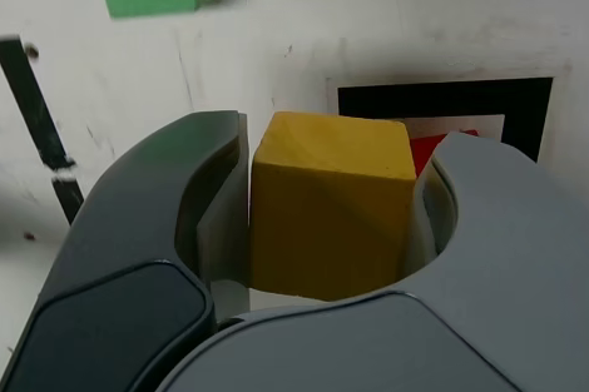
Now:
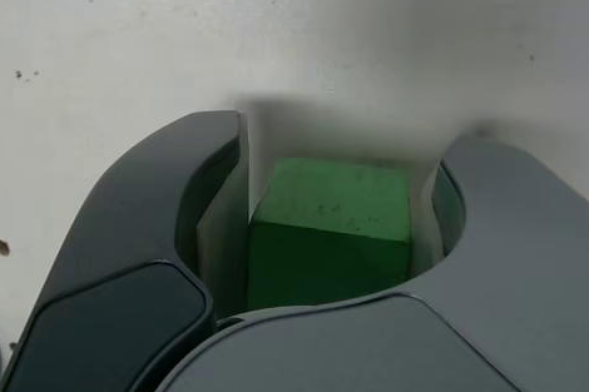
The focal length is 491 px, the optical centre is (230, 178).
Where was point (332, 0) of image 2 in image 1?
out of view
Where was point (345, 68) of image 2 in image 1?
out of view
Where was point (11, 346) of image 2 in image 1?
out of view
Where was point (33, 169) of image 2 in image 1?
out of view
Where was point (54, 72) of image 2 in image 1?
out of view
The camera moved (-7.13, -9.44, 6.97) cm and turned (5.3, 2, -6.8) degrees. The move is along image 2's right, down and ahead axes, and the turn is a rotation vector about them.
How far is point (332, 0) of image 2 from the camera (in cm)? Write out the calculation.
Match in image 1: out of view, so can't triangulate
Depth by eye ~ 13.5 cm
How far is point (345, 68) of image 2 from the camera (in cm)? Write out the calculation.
Match in image 1: out of view, so can't triangulate
Depth by eye ~ 14.3 cm
